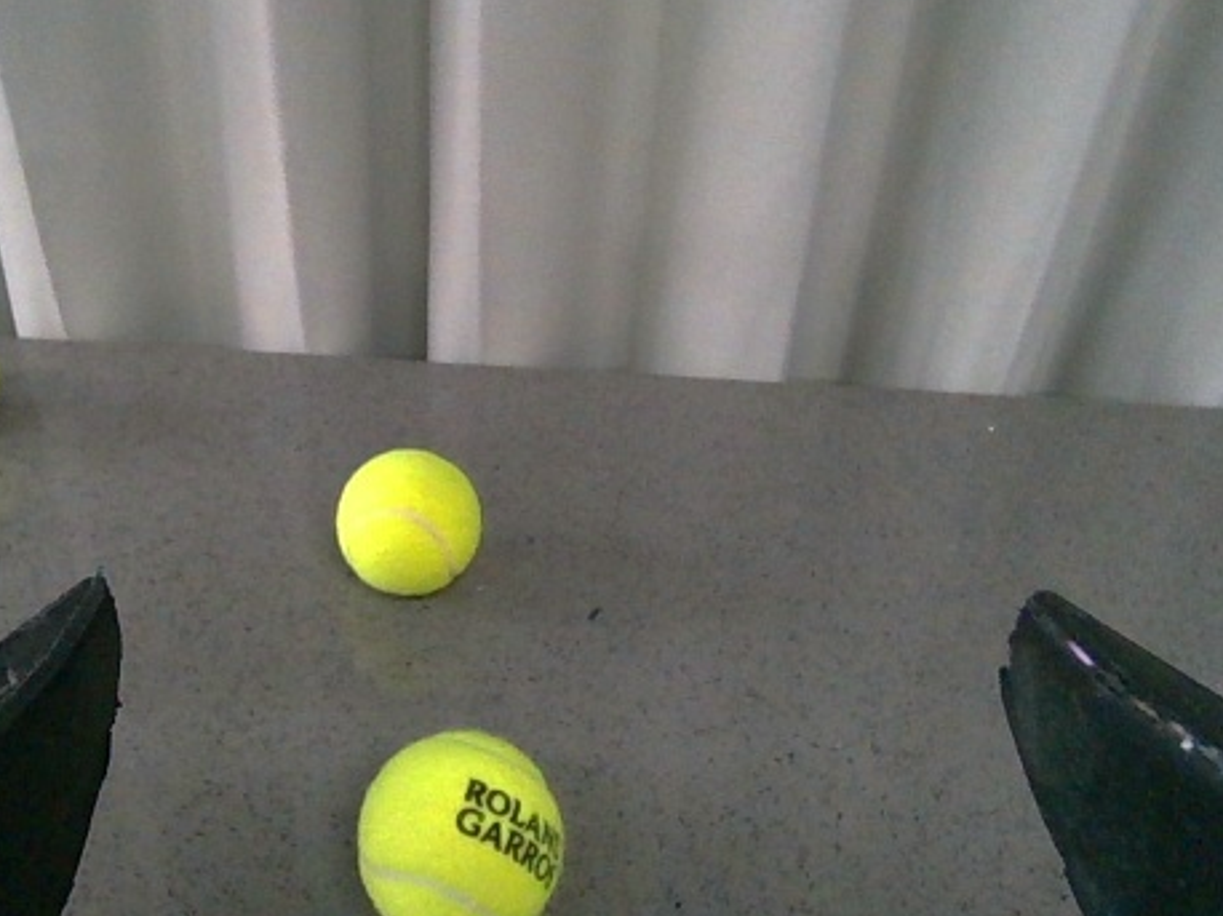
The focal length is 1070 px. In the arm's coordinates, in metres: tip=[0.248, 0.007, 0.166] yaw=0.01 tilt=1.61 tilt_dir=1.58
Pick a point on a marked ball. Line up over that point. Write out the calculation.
Marked ball: pixel (457, 842)
Going straight down, the gripper lands: below the image
Gap right in the image ≈ -0.011 m
Gap up in the image ≈ 0.143 m
Image right, in the arm's axes = (cos(yaw), sin(yaw)) = (cos(0.01), sin(0.01)) = (1.000, 0.010)
Image up, in the arm's axes = (-sin(yaw), cos(yaw)) = (-0.010, 1.000)
Move = gap right · image right + gap up · image up = -0.011 · (1.000, 0.010) + 0.143 · (-0.010, 1.000) = (-0.012, 0.143) m
Target = tip + move = (0.248, 0.007) + (-0.012, 0.143) = (0.236, 0.150) m
Length of the move = √((-0.012)² + 0.143²) = 0.144 m
Lined up before the move (within 0.02 m)? 0.144 ≥ 0.02, so no
